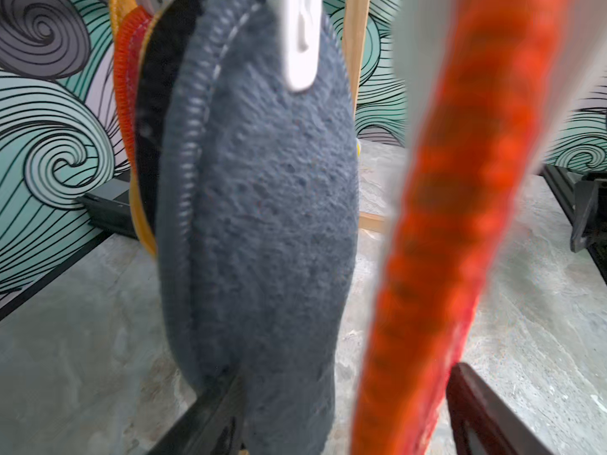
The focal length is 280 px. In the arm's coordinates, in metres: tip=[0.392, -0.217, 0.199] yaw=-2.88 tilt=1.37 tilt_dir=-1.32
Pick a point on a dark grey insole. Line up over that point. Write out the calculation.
Dark grey insole: at (270, 220)
Where the gripper would land: below the picture
Error right in the picture ≈ -0.024 m
Error up in the picture ≈ 0.021 m
Picture right, in the arm's axes = (cos(yaw), sin(yaw)) = (cos(-2.88), sin(-2.88)) = (-0.966, -0.259)
Picture up, in the arm's axes = (-sin(yaw), cos(yaw)) = (0.259, -0.966)
Move = error right × picture right + error up × picture up = -0.024 × (-0.966, -0.259) + 0.021 × (0.259, -0.966) = (0.029, -0.014) m
Target = tip + move = (0.392, -0.217) + (0.029, -0.014) = (0.421, -0.231) m
Length of the move = √(0.029² + (-0.014)²) = 0.032 m
Lined up before moving (within 0.02 m)? 0.032 ≥ 0.02, so no
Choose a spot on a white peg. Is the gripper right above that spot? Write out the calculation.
White peg: at (301, 22)
Where the gripper would land: below the picture
Error right in the picture ≈ -0.016 m
Error up in the picture ≈ 0.041 m
Picture right, in the arm's axes = (cos(yaw), sin(yaw)) = (cos(-2.88), sin(-2.88)) = (-0.966, -0.259)
Picture up, in the arm's axes = (-sin(yaw), cos(yaw)) = (0.259, -0.966)
Move = error right × picture right + error up × picture up = -0.016 × (-0.966, -0.259) + 0.041 × (0.259, -0.966) = (0.026, -0.035) m
Target = tip + move = (0.392, -0.217) + (0.026, -0.035) = (0.418, -0.252) m
Length of the move = √(0.026² + (-0.035)²) = 0.044 m
Lined up (within 0.02 m)? 0.044 ≥ 0.02, so no
